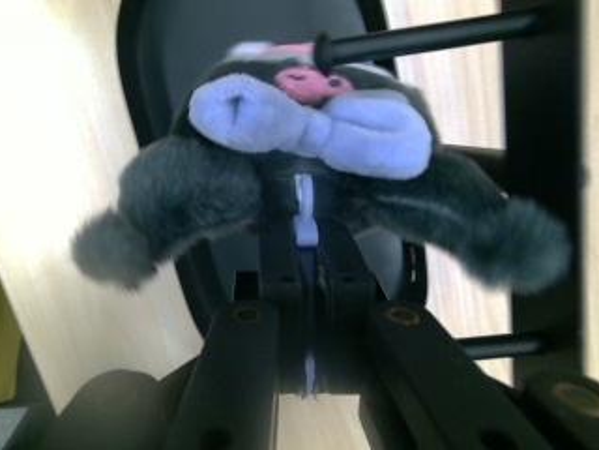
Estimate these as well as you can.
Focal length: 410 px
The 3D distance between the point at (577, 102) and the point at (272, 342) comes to 2.6 inches.
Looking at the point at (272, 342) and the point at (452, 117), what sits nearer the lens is the point at (272, 342).
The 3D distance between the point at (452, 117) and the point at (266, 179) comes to 7.9 inches.
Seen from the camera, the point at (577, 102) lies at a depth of 3.0 inches.
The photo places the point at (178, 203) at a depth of 3.5 inches.
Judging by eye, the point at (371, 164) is 3.3 inches from the camera.
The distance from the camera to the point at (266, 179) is 4.0 inches.
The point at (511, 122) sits 3.7 inches from the camera.
